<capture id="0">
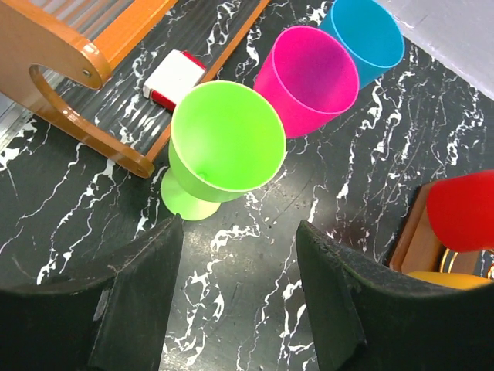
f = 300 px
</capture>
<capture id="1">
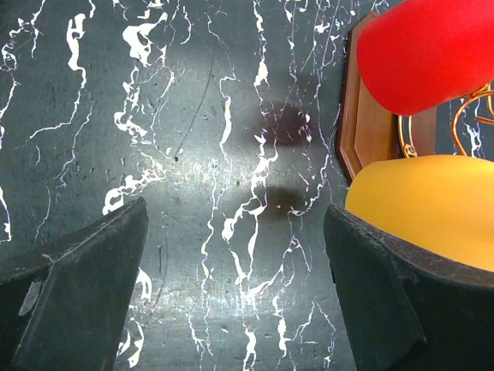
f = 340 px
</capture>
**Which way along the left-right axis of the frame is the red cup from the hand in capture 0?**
Right

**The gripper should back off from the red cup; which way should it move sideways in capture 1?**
Left

